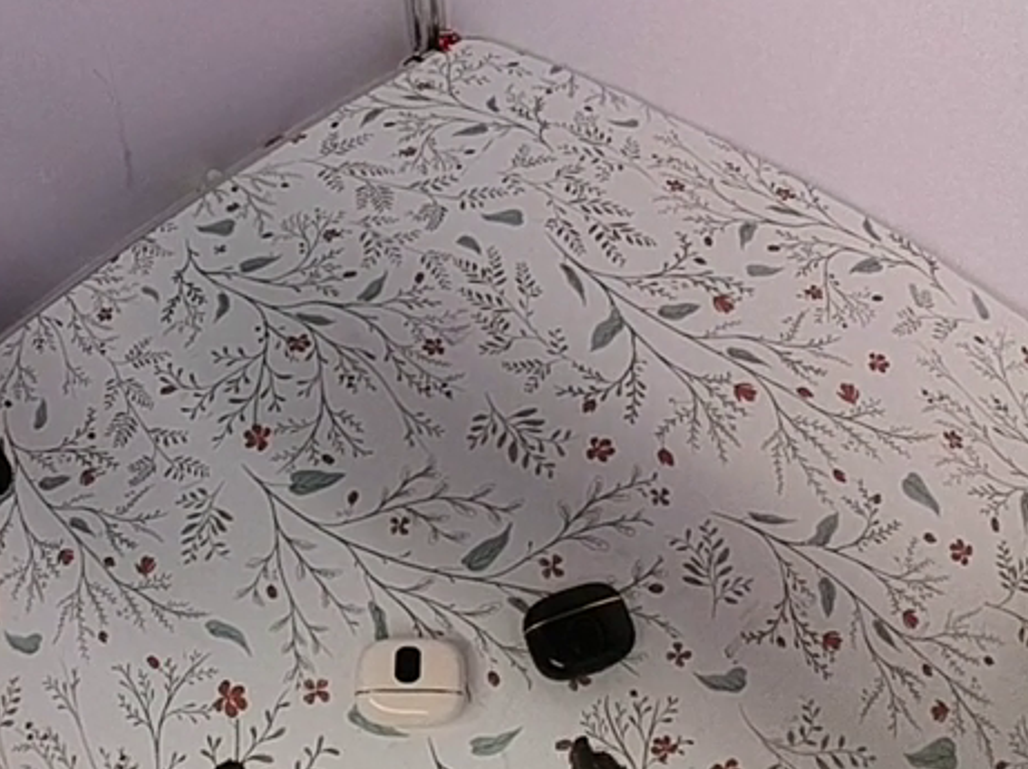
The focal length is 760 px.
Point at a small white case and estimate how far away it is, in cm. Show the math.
Position in the image: (411, 685)
Opposite edges: (357, 684), (464, 684)
Size in pixels = 464 - 357 = 107 px
Real size: about 5.1 cm
Distance = focal length * real size / size in pixels = 760 * 5.1 / 107 = 36.2 cm
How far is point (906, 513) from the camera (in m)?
0.382
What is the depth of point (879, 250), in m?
0.502
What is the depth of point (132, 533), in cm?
43.5
